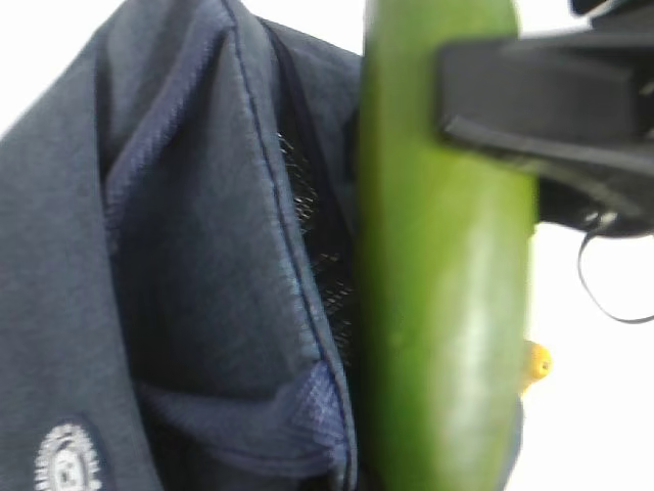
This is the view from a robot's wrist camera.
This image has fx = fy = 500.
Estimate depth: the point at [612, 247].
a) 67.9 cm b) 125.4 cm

a

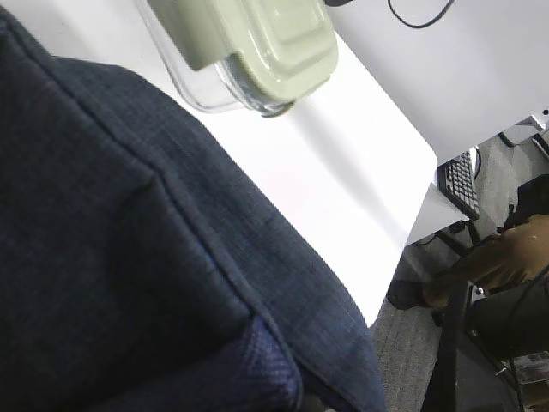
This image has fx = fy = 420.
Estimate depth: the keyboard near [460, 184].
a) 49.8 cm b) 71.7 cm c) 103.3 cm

c

